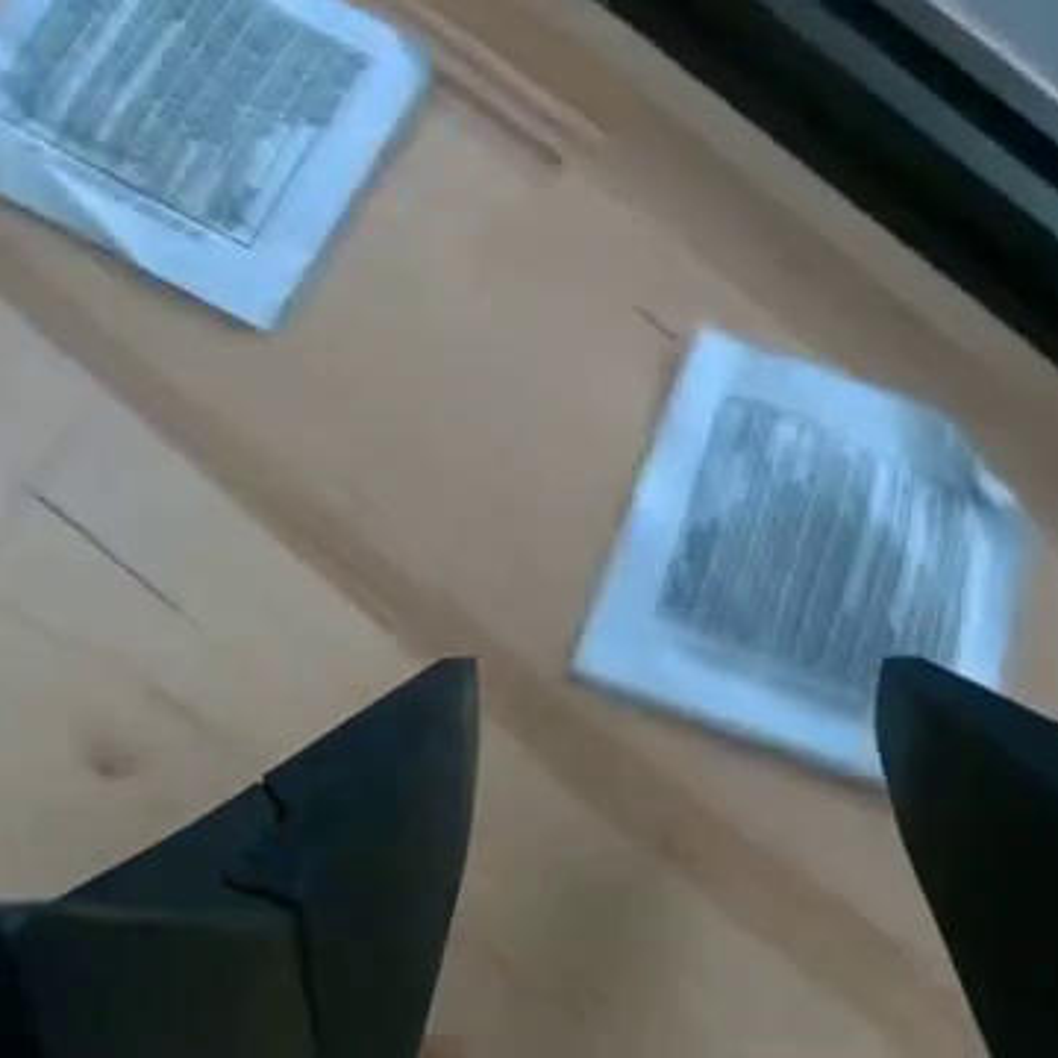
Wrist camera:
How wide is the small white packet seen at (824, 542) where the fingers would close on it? The small white packet seen at (824, 542): about 2.3 inches.
